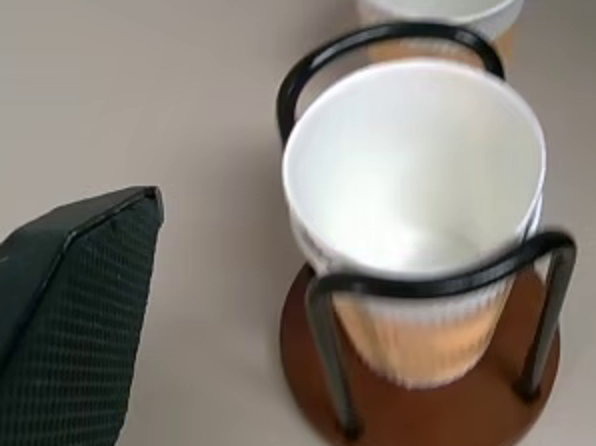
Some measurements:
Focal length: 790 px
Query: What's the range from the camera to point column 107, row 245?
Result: 3 inches.
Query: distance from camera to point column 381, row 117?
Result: 10 inches.
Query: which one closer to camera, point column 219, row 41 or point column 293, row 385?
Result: Point column 293, row 385.
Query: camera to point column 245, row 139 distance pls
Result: 14 inches.
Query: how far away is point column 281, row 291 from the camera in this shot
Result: 13 inches.
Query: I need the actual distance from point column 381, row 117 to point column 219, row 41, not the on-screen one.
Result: 7 inches.
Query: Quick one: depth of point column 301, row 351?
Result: 12 inches.
